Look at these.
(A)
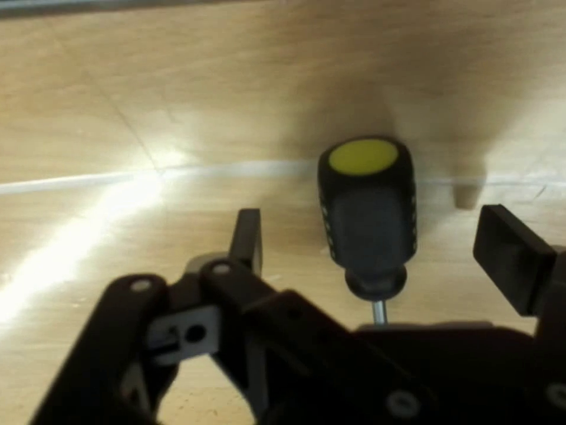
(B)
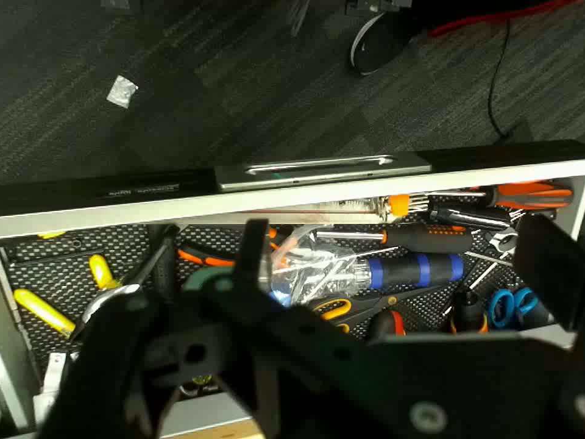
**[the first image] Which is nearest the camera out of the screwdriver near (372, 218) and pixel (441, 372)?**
pixel (441, 372)

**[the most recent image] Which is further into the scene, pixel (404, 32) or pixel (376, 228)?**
pixel (404, 32)

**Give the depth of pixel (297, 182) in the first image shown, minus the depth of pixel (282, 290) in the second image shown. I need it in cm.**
-35 centimeters

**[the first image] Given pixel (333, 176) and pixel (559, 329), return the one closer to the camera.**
pixel (559, 329)

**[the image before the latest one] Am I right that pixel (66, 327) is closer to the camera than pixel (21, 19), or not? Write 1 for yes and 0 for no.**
0

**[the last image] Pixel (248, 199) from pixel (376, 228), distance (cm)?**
18 centimeters

